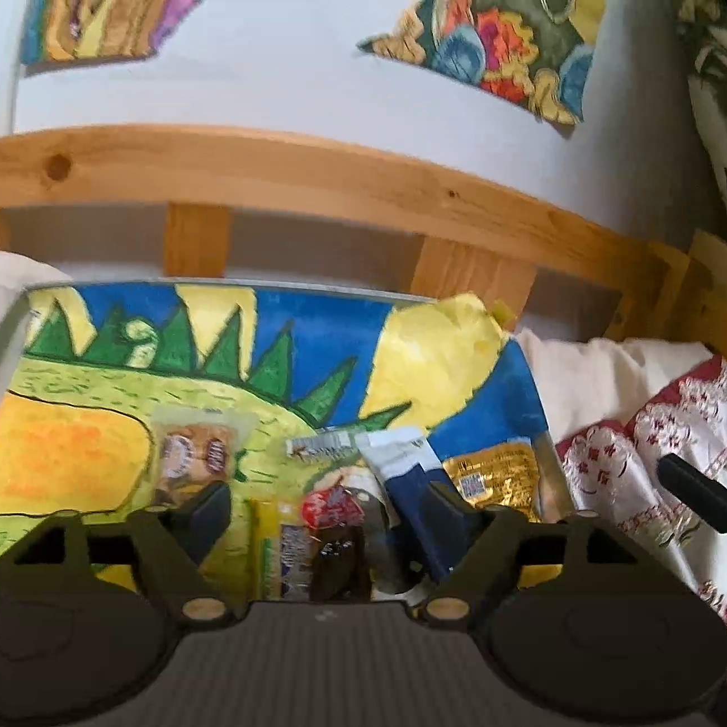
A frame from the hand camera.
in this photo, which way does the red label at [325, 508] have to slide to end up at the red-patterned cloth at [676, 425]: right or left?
right
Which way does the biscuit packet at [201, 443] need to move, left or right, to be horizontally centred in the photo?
right
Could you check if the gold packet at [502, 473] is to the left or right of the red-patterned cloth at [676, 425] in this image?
left
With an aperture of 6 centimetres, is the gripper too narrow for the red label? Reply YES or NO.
NO.
